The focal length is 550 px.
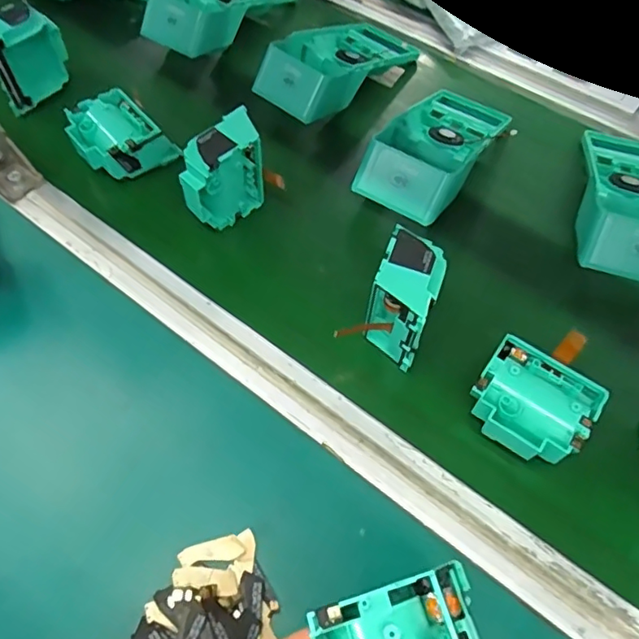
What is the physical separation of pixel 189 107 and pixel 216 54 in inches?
3.58

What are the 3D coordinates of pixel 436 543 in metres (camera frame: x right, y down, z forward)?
(0.071, 0.136, 0.334)

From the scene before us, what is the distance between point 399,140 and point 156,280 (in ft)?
0.841

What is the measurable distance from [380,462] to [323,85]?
350 millimetres

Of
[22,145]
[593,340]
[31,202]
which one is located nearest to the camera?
[593,340]

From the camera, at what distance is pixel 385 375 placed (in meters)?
0.412

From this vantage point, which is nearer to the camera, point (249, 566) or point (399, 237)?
point (249, 566)

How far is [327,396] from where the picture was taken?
0.388 meters

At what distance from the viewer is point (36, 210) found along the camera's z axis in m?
0.475

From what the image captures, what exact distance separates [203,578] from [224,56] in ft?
1.751

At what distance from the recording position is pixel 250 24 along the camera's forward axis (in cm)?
62.8

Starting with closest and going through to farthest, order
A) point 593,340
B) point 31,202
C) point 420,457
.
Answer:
point 420,457 < point 593,340 < point 31,202

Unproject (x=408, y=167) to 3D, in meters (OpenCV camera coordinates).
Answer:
(0.073, -0.125, 0.450)

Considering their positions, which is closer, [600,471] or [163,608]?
[163,608]

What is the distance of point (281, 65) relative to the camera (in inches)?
20.38

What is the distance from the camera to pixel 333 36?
1.954 feet

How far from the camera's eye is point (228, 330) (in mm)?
415

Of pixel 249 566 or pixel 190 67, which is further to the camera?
pixel 190 67

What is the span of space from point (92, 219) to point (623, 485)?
18.00 inches

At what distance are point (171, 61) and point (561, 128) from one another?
42.1 centimetres

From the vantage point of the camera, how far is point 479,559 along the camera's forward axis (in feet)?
1.087

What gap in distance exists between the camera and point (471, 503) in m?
0.351

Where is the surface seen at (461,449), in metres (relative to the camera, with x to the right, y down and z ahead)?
(0.100, 0.092, 0.389)
